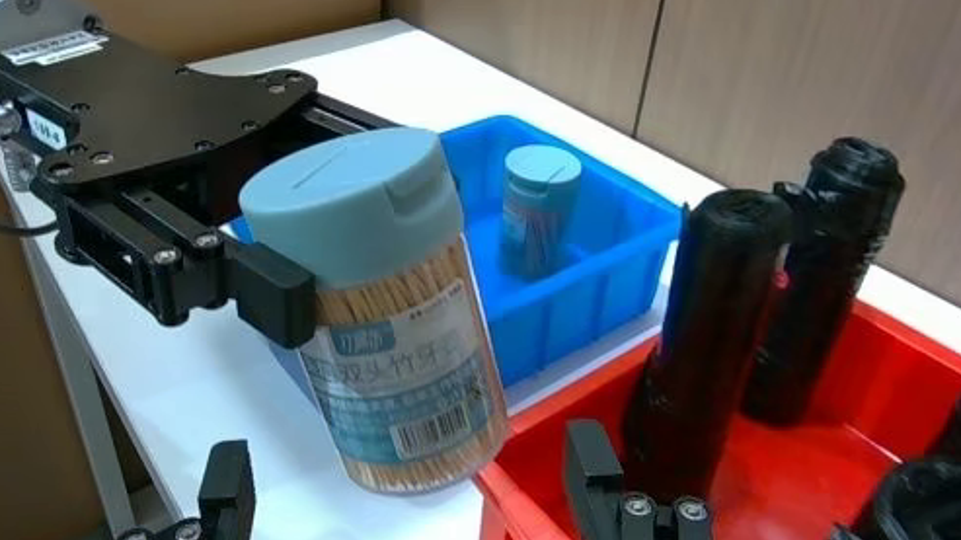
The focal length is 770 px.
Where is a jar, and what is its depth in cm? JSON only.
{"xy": [384, 310], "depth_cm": 16.6}
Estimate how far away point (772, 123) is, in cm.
58.9
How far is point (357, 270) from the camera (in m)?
0.162
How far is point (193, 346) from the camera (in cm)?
46.7
